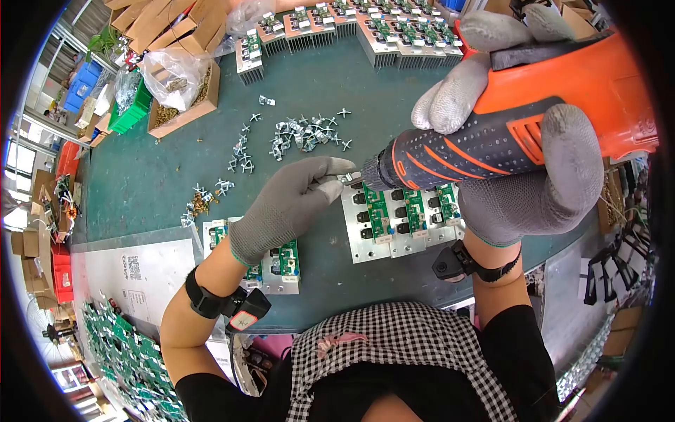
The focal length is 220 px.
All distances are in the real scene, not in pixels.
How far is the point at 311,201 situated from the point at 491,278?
8.53 inches

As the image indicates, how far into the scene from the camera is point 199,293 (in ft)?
0.593

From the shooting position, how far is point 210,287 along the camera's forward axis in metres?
0.186

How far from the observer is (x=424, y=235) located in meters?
0.282

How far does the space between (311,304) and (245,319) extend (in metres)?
0.150

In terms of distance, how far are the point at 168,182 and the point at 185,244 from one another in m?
0.158

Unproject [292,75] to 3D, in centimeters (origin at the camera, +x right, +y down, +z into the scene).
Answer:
(-9.0, -27.4, 40.5)

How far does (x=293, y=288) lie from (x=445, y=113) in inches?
11.70

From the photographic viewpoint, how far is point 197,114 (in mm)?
395

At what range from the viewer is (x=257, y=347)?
27.11 inches

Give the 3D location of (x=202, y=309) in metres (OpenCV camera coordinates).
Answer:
(-0.143, 0.116, 0.182)

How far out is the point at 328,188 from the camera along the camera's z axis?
8.94 inches

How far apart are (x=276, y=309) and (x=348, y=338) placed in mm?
176

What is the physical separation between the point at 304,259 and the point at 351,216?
0.115 meters

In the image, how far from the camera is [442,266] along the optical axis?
0.206m

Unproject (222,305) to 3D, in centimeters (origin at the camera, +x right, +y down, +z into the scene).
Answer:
(-12.5, 11.7, 20.1)

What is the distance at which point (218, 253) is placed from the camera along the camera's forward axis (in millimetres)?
187

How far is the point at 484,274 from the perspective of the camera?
18.8 cm
